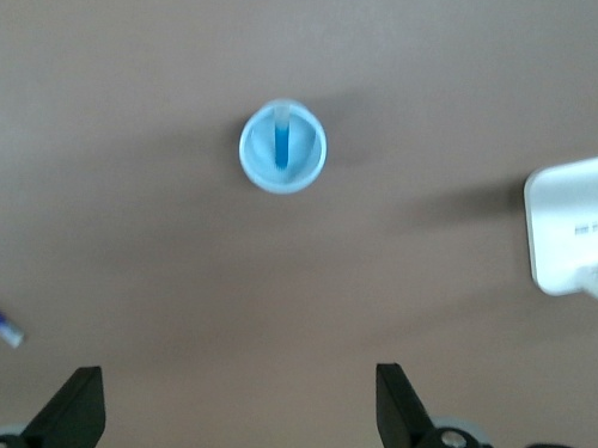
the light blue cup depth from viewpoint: 511 millimetres
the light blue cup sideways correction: 4 millimetres right
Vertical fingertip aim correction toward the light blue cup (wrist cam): up
